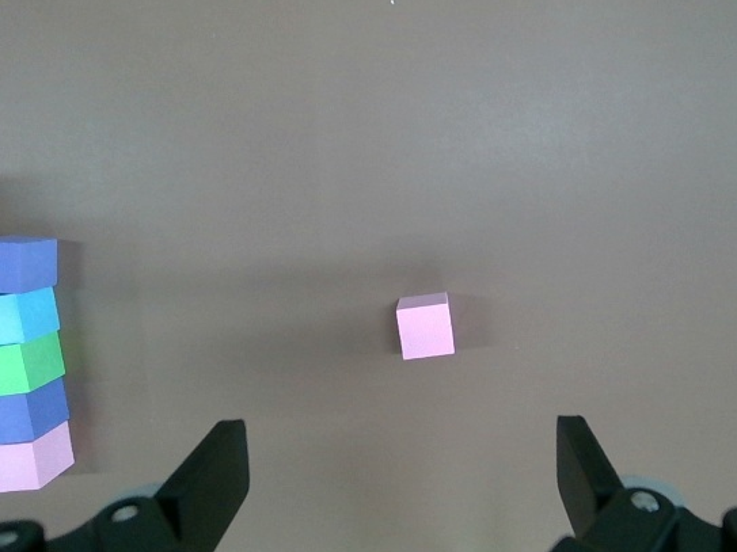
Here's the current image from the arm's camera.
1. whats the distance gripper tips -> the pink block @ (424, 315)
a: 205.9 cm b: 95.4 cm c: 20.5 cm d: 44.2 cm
d: 44.2 cm
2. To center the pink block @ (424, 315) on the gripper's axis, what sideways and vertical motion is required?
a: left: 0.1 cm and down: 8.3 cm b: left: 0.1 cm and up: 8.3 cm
a: left: 0.1 cm and down: 8.3 cm
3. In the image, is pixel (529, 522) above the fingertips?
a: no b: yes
a: no
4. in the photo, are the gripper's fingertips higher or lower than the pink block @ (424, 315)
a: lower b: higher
a: lower
